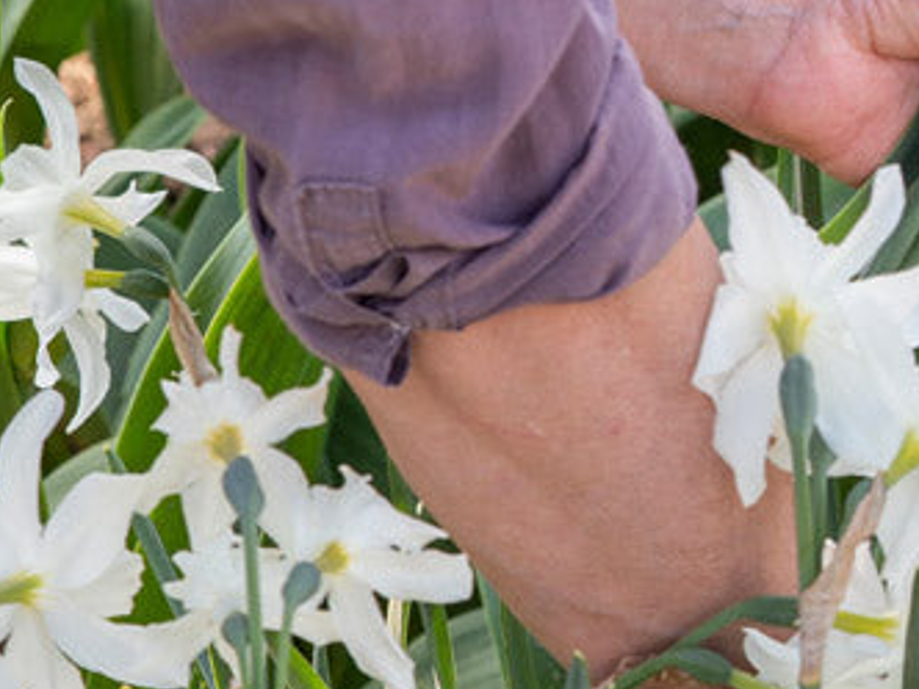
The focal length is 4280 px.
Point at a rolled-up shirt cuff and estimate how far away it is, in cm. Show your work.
Position in the image: (458, 253)
Edge pixels: (269, 291), (690, 175)
Size in the image = √((690 - 269)² + (291 - 175)²) = 437 px
Actual size ≈ 10.9 cm
Distance from the camera = focal length · actual size / size in the image = 4280 · 10.9 / 437 = 106.8 cm
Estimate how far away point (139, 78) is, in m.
2.228
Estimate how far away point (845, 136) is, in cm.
130.2
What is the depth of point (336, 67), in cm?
103.8
